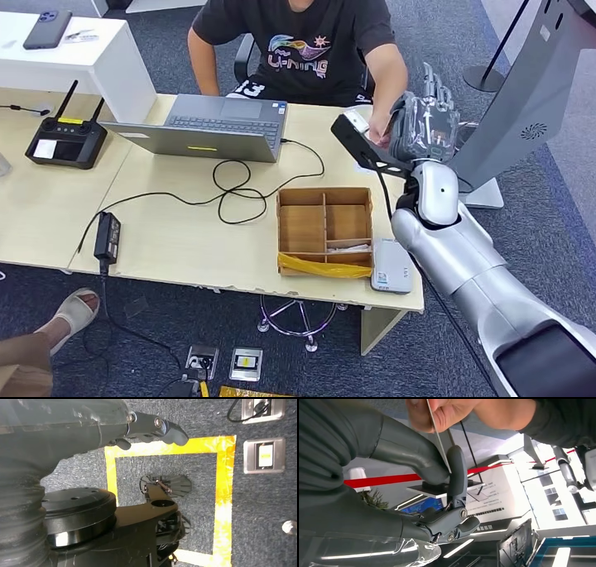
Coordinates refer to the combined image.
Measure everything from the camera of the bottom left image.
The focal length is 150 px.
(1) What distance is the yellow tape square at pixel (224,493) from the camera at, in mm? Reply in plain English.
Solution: In camera coordinates, the yellow tape square at pixel (224,493) has a depth of 578 millimeters.
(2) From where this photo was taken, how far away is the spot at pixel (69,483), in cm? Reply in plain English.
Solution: From where the picture was taken, the spot at pixel (69,483) is about 94.6 centimeters away.
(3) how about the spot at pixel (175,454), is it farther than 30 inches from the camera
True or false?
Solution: false
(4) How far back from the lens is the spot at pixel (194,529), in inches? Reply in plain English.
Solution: The estimated depth of the spot at pixel (194,529) from the camera is 25.7 inches.
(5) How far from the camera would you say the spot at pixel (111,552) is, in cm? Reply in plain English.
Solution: The camera sees the spot at pixel (111,552) at a depth of 16.5 centimeters.
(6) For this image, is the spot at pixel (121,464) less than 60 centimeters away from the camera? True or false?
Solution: false
